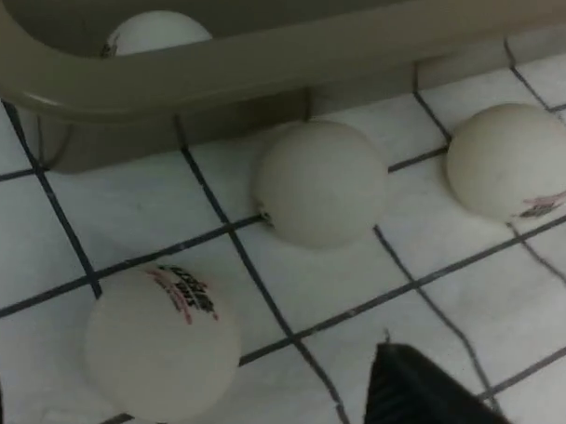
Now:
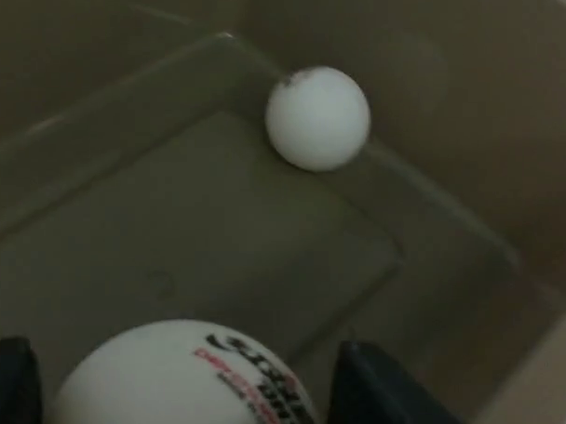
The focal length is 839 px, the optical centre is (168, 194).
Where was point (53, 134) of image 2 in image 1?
out of view
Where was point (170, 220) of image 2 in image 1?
out of view
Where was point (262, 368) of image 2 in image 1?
on the gripper
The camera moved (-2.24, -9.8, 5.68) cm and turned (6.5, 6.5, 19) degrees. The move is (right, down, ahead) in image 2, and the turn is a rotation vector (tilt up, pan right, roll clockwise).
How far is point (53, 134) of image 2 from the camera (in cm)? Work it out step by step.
Same point in image 1: out of view, so can't triangulate
Depth by eye ≈ 32.6 cm
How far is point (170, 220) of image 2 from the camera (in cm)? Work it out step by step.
Same point in image 1: out of view, so can't triangulate
Depth by eye ≈ 31.4 cm
